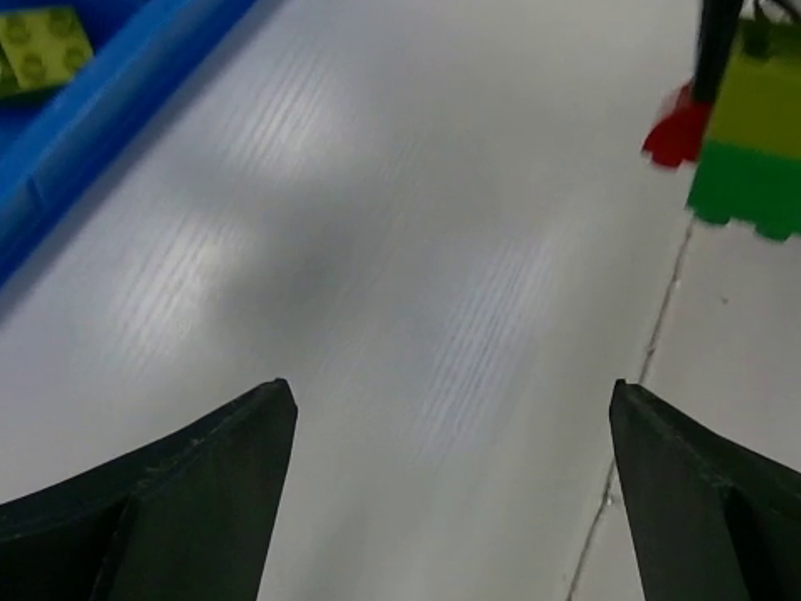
### Would someone who claims the blue tray @ (41, 154) lies right of the image centre be mistaken?
Yes.

### If the green brick @ (796, 90) were pushed sideways toward the image's middle, would it go left or right?
Left.

